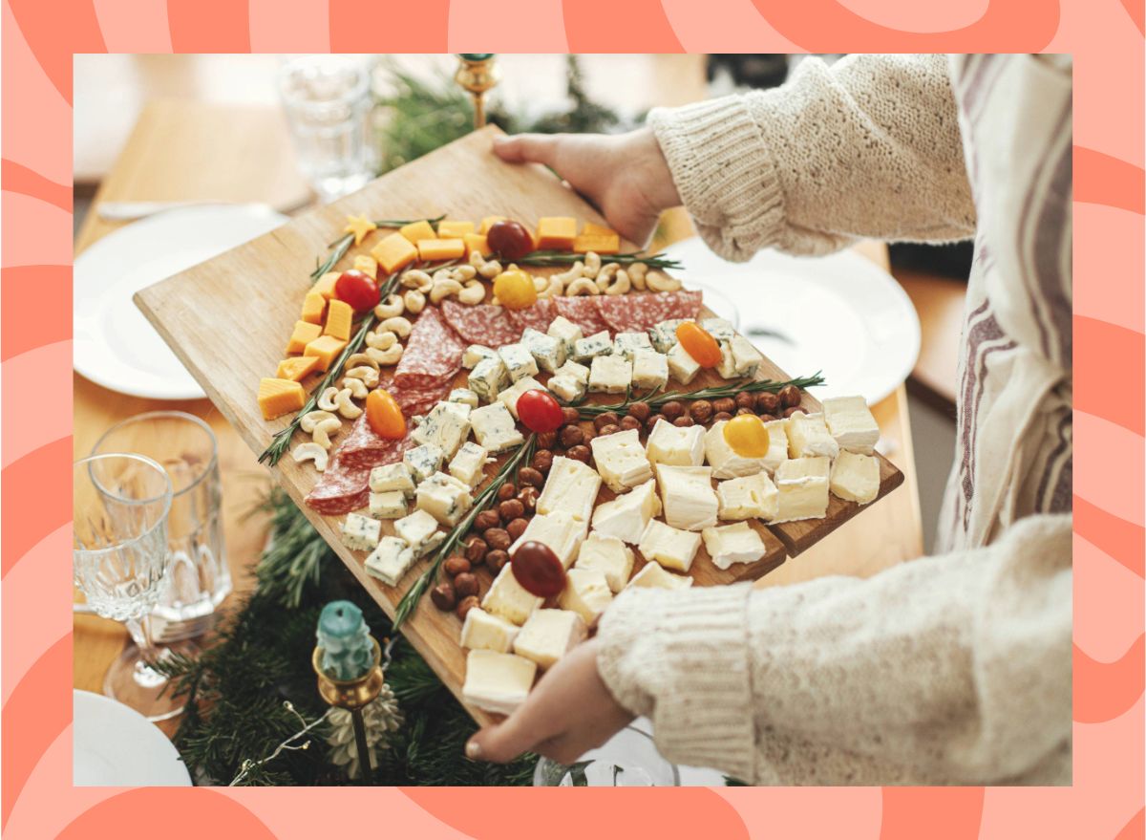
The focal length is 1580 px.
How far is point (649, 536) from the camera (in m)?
0.889
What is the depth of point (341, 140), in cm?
129.9
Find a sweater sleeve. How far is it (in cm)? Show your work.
Location: (863, 670)
Edges: (608, 684), (1070, 656)
Span in pixels = sqrt((1070 - 608)^2 + (684 - 656)^2) = 463 px
Physical span ≈ 21.8 cm
Depth = focal length * physical span / span in pixels = 1580 * 21.8 / 463 = 74.4 cm
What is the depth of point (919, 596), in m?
0.741
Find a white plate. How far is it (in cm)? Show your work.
Location: (816, 315)
Edges: (667, 249), (917, 357)
Span in pixels = sqrt((917 - 667)^2 + (357 - 249)^2) = 272 px
Physical span ≈ 21.4 cm
Depth = focal length * physical span / span in pixels = 1580 * 21.4 / 272 = 124.3 cm
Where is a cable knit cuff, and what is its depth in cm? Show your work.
Location: (684, 672)
Edges: (643, 592), (746, 779)
Span in pixels = sqrt((746 - 643)^2 + (779 - 592)^2) = 213 px
Physical span ≈ 10.5 cm
Depth = focal length * physical span / span in pixels = 1580 * 10.5 / 213 = 77.9 cm
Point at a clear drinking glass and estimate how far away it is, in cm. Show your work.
Location: (125, 564)
Edges: (111, 453), (148, 718)
Span in pixels = sqrt((148 - 111)^2 + (718 - 453)^2) = 268 px
Physical span ≈ 16.5 cm
Depth = focal length * physical span / span in pixels = 1580 * 16.5 / 268 = 97.3 cm
